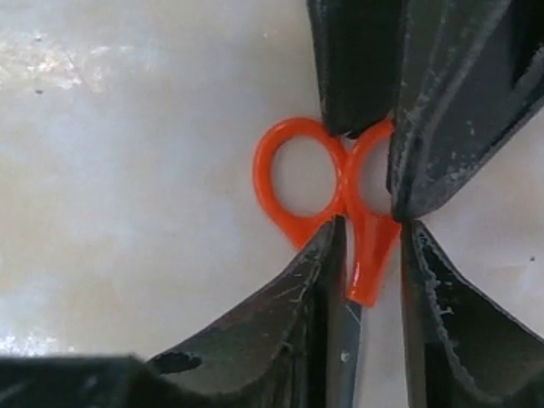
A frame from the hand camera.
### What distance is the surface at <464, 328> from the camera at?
Estimated at 8.5 cm.

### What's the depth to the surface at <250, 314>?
Close to 9.5 cm.

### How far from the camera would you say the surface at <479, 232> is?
It's roughly 16.8 cm from the lens.

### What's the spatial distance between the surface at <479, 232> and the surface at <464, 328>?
Estimated: 8.9 cm.

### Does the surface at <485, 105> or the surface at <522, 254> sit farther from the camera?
That's the surface at <522, 254>.

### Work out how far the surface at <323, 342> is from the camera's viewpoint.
That's 8.7 cm.

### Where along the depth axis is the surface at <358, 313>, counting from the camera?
It's about 16.7 cm away.

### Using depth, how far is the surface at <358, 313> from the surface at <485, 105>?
Looks like 7.1 cm.

